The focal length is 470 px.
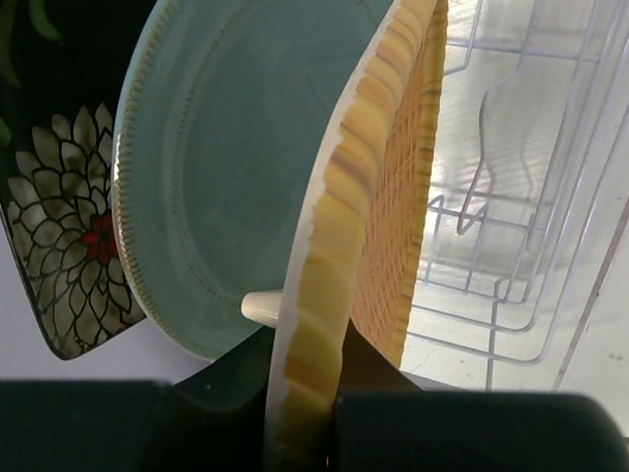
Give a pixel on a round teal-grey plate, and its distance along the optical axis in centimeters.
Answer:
(240, 153), 21.2 centimeters

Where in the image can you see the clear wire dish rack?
(527,189)

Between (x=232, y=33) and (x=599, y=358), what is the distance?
35.2 centimetres

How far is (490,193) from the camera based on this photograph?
0.328 metres

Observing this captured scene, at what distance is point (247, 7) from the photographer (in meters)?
0.180

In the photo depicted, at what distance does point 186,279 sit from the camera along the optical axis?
20.0 centimetres

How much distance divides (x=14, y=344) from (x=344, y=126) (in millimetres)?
418

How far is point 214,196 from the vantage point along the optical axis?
0.205 meters

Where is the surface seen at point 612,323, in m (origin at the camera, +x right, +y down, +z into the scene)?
(0.222, 0.066, 0.334)

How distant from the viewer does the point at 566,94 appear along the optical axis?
28.4 centimetres

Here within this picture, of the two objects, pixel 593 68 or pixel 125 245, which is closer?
pixel 125 245

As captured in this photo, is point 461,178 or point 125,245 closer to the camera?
point 125,245

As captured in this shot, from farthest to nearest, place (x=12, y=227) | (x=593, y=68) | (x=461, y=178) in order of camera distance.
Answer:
1. (x=461, y=178)
2. (x=593, y=68)
3. (x=12, y=227)

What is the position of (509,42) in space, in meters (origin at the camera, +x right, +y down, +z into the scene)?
(0.121, -0.120, 0.283)

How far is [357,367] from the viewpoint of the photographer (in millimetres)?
84

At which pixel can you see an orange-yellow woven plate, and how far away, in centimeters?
(395, 189), 18.9 centimeters

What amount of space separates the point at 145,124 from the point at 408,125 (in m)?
0.099

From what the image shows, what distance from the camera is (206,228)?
0.206 m

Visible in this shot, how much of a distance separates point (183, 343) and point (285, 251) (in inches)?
3.15

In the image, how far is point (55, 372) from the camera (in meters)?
0.423
